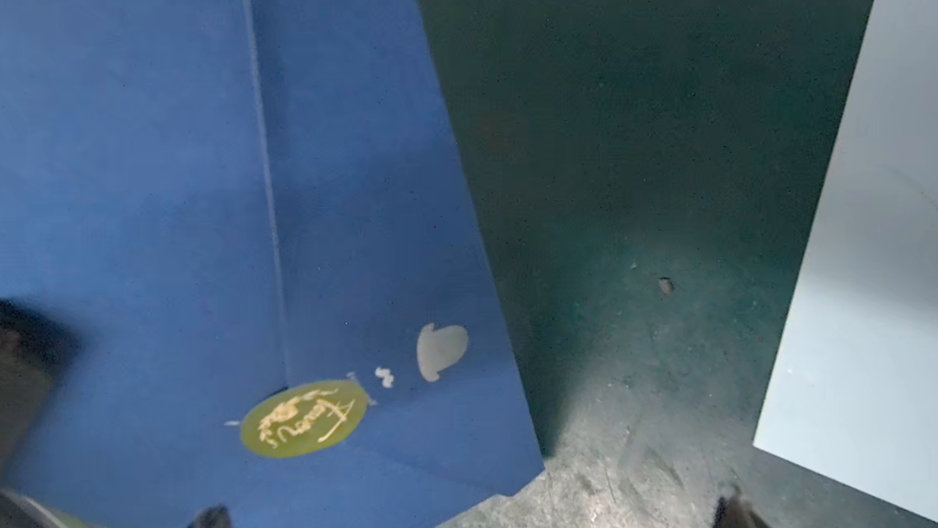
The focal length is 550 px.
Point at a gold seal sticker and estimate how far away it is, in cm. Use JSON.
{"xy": [305, 418], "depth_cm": 15.1}
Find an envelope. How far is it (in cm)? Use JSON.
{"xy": [45, 128], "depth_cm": 8.4}
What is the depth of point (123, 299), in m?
0.107
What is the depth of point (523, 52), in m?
0.236
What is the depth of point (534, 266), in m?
0.235
